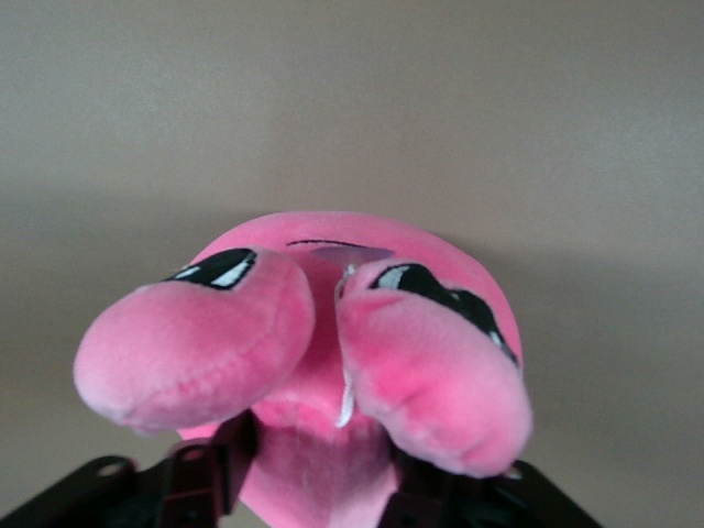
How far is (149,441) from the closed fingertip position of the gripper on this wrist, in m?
0.210

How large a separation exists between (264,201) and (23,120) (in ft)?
0.525

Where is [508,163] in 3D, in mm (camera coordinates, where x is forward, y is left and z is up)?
(256, -93, 62)

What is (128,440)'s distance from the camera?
0.307 metres

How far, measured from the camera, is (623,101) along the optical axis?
0.245 m

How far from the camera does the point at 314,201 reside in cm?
26.6

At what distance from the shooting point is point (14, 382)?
0.993 feet

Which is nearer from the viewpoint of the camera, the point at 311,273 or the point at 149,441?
the point at 311,273

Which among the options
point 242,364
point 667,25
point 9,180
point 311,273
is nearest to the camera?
point 242,364

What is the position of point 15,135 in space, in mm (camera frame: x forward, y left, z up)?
(267, 215, 82)

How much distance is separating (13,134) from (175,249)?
0.403 ft

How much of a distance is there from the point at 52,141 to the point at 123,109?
0.052 meters

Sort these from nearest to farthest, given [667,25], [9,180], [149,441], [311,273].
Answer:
[311,273], [667,25], [9,180], [149,441]

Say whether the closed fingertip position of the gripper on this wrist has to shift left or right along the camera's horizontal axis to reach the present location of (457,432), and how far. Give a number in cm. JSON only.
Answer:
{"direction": "right", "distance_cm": 3.3}

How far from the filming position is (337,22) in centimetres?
24.5

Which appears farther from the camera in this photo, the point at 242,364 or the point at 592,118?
the point at 592,118

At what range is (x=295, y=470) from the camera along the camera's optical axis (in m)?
0.147

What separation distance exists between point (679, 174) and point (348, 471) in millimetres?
256

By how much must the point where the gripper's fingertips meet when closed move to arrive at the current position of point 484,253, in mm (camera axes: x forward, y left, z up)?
(103, -92, 67)

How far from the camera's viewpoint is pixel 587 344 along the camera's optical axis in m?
0.276

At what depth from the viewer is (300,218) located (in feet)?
0.653

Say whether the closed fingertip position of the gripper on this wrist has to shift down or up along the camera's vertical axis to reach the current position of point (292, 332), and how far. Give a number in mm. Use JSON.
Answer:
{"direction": "up", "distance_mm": 44}

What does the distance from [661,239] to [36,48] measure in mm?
399

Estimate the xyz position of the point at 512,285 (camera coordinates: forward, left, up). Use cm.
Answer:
(27.0, -10.0, -1.3)

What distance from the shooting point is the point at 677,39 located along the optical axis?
0.780 ft

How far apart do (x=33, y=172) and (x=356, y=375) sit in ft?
0.927
